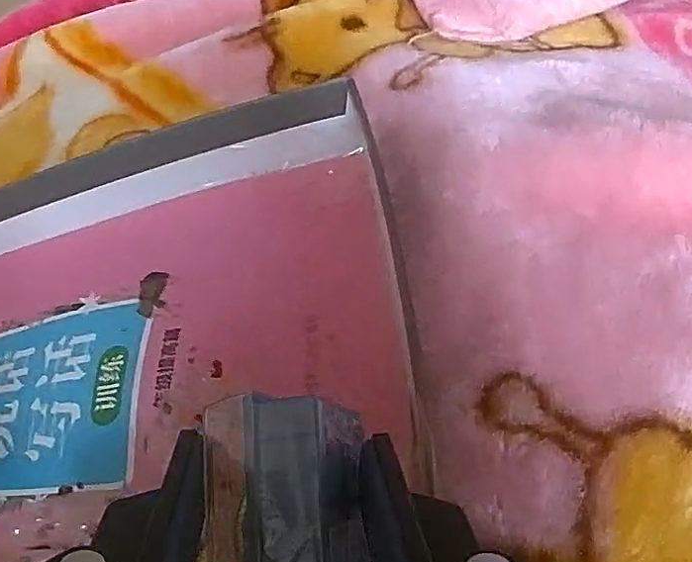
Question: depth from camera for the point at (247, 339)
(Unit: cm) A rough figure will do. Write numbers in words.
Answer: Twenty-one centimetres

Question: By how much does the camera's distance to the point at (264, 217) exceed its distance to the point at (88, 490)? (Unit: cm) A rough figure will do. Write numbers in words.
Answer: Seven centimetres

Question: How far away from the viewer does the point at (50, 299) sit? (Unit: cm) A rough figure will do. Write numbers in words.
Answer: Twenty-six centimetres

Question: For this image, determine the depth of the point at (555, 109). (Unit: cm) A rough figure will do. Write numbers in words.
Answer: Twenty-four centimetres

